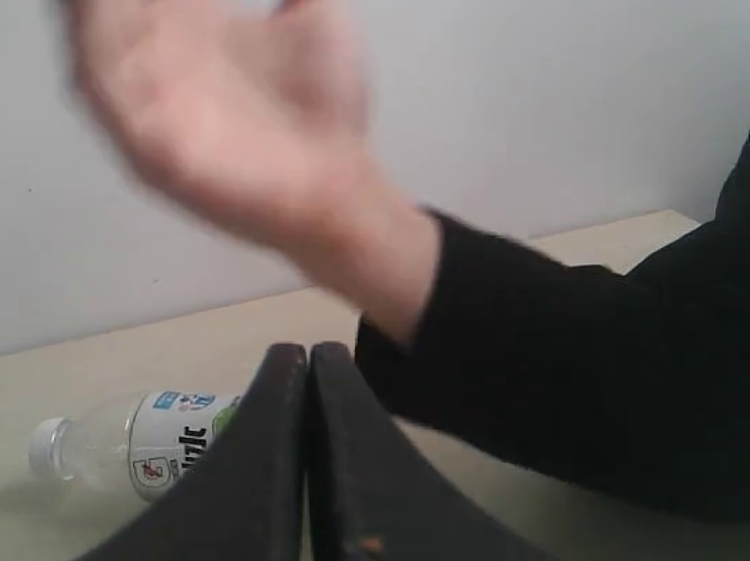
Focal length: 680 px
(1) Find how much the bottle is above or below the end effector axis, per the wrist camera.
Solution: 20.9 centimetres down
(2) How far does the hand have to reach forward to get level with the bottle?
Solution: roughly 23.9 centimetres
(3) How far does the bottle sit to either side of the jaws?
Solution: 10.0 centimetres to the left
